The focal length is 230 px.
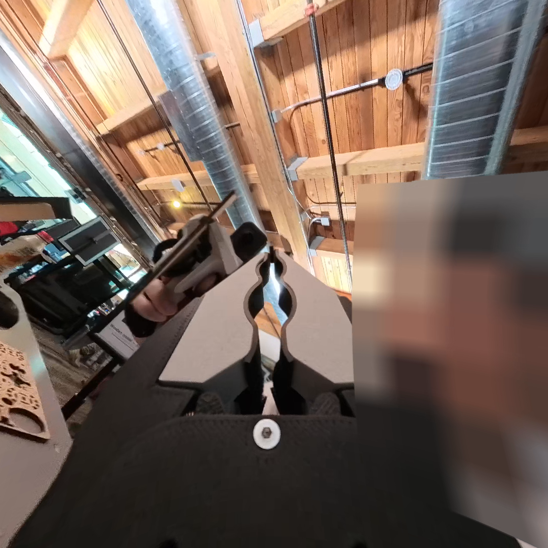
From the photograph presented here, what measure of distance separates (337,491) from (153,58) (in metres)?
3.14

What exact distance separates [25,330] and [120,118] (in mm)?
5099

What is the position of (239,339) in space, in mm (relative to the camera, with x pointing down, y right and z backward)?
(22, -12, -77)

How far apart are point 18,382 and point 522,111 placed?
2.92 m

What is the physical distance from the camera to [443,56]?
1327 mm

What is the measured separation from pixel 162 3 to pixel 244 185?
1583 mm

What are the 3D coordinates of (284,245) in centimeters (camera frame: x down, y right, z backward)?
(-45.3, 16.7, -359.6)

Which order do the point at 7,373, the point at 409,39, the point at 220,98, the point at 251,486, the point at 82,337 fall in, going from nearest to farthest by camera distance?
the point at 251,486 → the point at 7,373 → the point at 409,39 → the point at 220,98 → the point at 82,337

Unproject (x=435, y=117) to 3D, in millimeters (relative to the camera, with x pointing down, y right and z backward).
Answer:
(-1037, 1067, -1523)

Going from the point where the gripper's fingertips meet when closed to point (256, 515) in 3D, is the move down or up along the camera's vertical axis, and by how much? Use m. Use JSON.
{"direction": "down", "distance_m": 0.056}

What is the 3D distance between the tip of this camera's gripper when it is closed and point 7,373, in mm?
294

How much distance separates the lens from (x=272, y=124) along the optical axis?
8.213 ft

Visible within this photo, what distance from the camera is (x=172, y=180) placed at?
4.30 metres

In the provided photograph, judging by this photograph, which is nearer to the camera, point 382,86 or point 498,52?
point 498,52

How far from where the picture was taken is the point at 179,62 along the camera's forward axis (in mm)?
2095

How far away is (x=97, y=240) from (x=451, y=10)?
8.365 feet

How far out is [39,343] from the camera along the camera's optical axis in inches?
114.48

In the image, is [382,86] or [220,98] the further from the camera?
[220,98]

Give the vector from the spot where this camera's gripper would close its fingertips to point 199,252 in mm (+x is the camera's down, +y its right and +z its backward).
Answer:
(-6, -70, -64)

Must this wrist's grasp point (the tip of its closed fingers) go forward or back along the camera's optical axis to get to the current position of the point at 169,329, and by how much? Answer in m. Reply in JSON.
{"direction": "back", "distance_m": 0.072}

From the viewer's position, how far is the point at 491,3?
110.7cm

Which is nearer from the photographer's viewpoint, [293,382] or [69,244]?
[293,382]

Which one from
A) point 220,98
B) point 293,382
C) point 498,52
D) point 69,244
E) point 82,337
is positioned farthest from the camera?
point 82,337

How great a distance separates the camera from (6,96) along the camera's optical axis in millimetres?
4339

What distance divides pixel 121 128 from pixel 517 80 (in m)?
6.08

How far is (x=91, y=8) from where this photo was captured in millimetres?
3236

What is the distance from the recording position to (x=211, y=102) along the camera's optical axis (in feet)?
7.71
